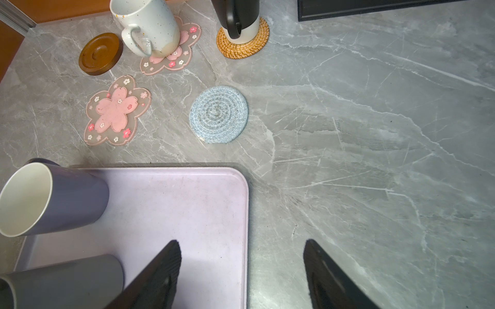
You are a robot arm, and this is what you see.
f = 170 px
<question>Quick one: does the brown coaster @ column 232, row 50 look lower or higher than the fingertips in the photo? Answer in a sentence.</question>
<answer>The brown coaster @ column 232, row 50 is higher in the photo.</answer>
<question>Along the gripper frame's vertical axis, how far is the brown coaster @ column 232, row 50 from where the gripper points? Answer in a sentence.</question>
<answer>For the arm to point straight at the brown coaster @ column 232, row 50, its up/down shift in the gripper's frame is 10 cm up.</answer>
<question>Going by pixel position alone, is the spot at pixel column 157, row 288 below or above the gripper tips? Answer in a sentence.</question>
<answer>In the frame, the spot at pixel column 157, row 288 is below the gripper tips.</answer>
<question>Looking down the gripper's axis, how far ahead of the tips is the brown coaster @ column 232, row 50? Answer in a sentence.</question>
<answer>Along where the gripper points, the separation between its tips and the brown coaster @ column 232, row 50 is 32 cm.</answer>
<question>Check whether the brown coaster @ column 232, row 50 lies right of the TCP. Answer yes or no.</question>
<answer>no</answer>
